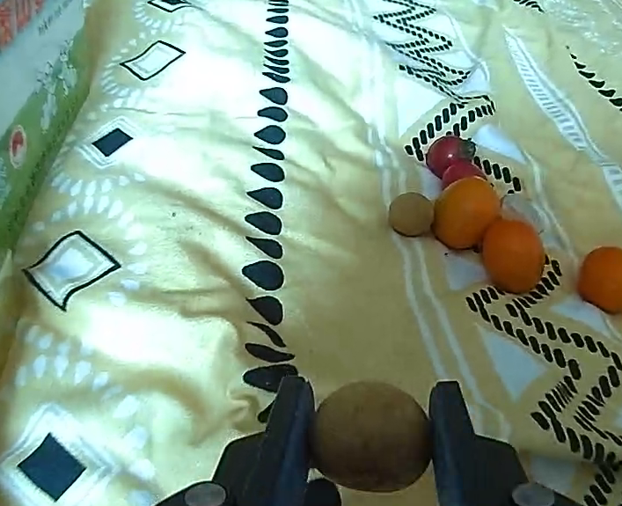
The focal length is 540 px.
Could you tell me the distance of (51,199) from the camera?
0.820 ft

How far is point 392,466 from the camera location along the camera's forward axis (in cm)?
9.8

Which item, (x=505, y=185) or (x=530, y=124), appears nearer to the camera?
(x=505, y=185)

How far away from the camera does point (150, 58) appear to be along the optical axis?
1.139 feet

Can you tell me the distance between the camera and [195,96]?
319 mm

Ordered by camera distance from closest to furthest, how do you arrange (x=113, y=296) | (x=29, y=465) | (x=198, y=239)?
1. (x=29, y=465)
2. (x=113, y=296)
3. (x=198, y=239)

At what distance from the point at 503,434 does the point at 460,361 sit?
3.9cm

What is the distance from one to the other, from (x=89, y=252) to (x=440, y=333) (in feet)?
0.50

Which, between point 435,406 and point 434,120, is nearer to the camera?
point 435,406

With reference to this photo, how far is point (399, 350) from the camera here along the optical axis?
205 mm

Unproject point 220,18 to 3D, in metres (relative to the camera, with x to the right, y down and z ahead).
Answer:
(-0.077, -0.188, 0.404)

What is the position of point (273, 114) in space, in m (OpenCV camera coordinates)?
(-0.023, -0.081, 0.314)

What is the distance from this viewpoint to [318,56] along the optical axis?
1.247 ft

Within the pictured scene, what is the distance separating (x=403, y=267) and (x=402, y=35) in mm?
285

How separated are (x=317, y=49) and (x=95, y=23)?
0.18 m

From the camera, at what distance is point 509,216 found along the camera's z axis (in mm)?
269

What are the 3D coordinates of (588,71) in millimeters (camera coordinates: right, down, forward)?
(263, -178, 453)

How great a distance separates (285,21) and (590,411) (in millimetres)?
357

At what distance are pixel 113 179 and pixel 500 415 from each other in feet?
0.67

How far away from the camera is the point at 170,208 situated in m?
0.24

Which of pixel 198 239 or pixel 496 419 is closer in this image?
pixel 496 419

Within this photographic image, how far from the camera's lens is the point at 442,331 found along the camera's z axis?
8.50 inches

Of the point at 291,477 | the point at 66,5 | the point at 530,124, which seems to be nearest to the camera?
the point at 291,477
